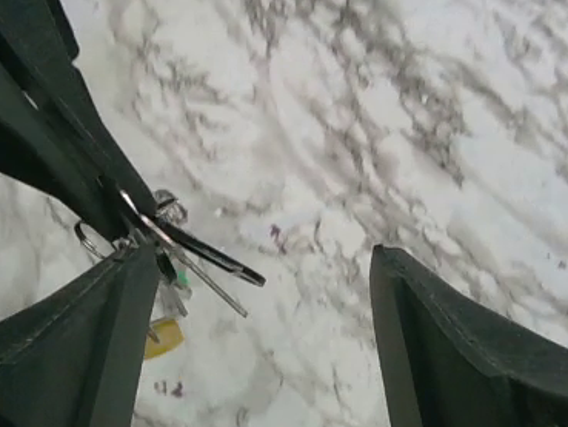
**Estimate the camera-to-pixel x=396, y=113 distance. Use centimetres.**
53.5

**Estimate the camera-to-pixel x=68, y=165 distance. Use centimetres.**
18.8

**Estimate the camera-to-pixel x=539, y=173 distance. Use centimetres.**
54.0

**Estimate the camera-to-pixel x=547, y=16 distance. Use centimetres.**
62.7

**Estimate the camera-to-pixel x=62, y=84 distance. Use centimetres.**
18.6

